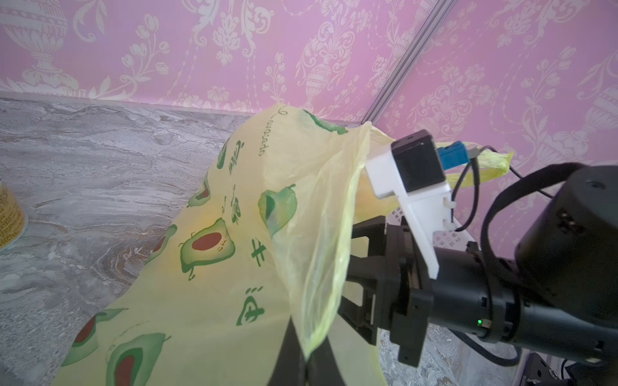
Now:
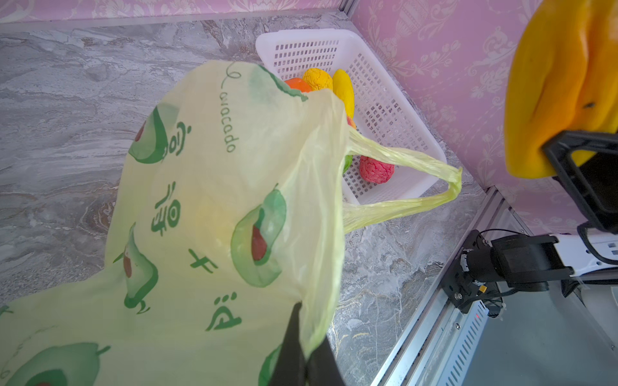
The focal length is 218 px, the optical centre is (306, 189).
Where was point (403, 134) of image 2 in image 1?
hidden
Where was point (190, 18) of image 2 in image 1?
[244, 114]
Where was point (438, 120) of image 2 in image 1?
[461, 220]
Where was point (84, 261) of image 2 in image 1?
[81, 308]
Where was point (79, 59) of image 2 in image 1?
[152, 128]
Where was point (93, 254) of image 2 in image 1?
[93, 302]
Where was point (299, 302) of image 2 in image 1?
moved
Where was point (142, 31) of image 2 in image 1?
[206, 116]
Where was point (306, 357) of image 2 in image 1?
on the gripper
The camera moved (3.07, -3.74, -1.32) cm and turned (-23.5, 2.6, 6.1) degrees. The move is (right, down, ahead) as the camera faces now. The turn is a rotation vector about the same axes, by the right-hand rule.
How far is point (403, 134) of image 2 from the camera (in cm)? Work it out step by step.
Match in image 1: hidden, so can't triangulate
Depth ≈ 47.0 cm
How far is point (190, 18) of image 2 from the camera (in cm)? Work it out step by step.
Match in image 1: (244, 114)
Lens distortion: small, but non-square pixels can throw off triangulation
Depth ≈ 46.3 cm
